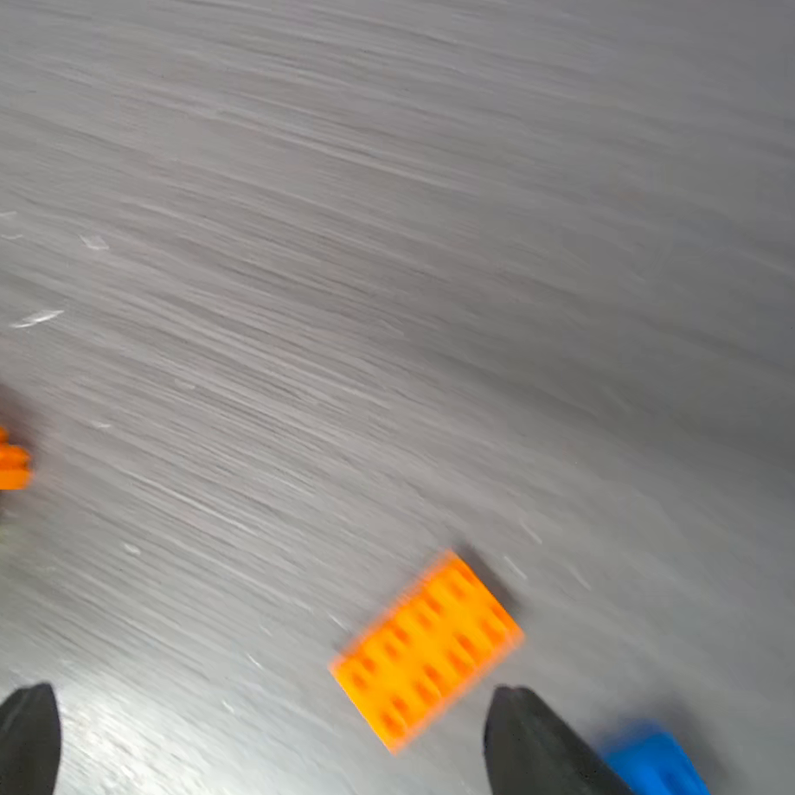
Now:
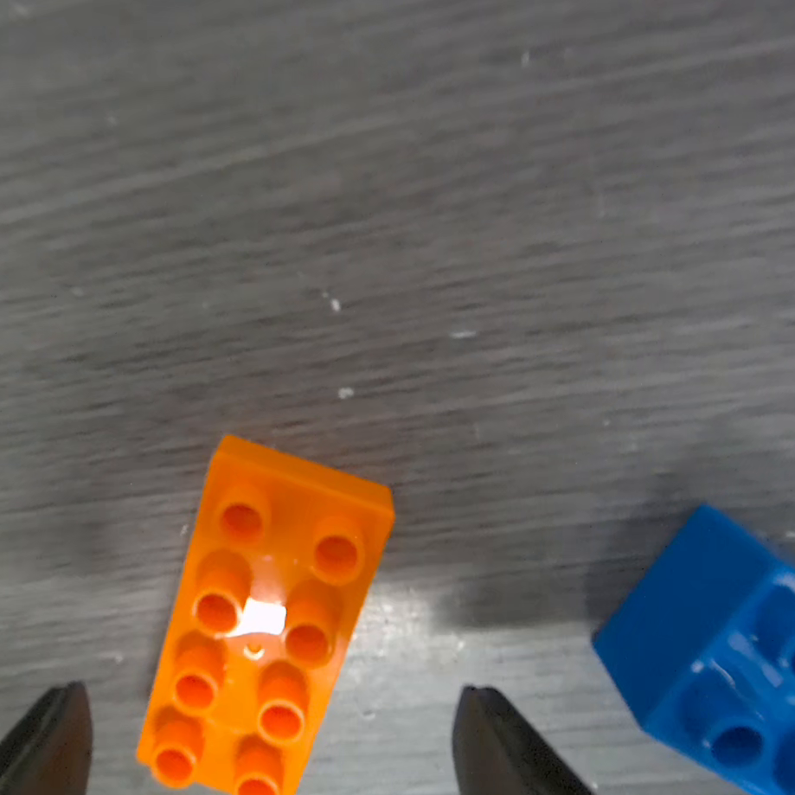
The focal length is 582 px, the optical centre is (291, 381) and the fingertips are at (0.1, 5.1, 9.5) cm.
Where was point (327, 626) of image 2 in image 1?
[465, 664]
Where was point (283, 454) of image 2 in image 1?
[478, 580]
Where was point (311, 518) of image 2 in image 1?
[478, 613]
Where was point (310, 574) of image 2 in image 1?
[474, 635]
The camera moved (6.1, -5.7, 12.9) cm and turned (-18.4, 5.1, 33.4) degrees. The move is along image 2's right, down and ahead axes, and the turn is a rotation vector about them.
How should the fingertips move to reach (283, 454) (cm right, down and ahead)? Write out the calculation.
Match in image 1: (478, 580)
Lens distortion: small, but non-square pixels can throw off triangulation
Depth ~ 10.3 cm
Right of the camera = (x - centre x) * depth / focal length = (283 - 291) * 10.3 / 582 = -0.1 cm
Down from the camera = (y - centre y) * depth / focal length = (454 - 381) * 10.3 / 582 = 1.3 cm
From the fingertips = (right, down, depth) - fingertips = (-0.1, 1.3, 10.3) - (0.1, 5.1, 9.5) = (-0.2, -3.8, 0.8) cm
Between the fingers? no
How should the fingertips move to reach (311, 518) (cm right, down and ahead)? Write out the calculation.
Match in image 1: (478, 613)
Lens distortion: small, but non-square pixels can throw off triangulation
Depth ~ 9.6 cm
Right of the camera ~ 0.3 cm
Down from the camera ~ 2.1 cm
From the fingertips = (right, down, depth) - fingertips = (0.3, 2.1, 9.6) - (0.1, 5.1, 9.5) = (0.2, -3.0, 0.1) cm
Between the fingers? no
